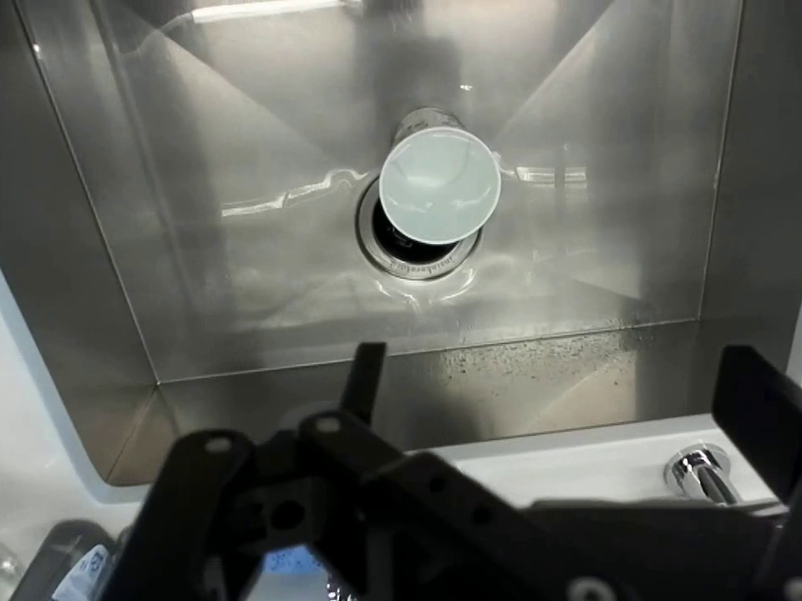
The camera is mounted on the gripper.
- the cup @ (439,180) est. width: 0.086 meters
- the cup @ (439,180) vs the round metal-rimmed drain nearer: the cup
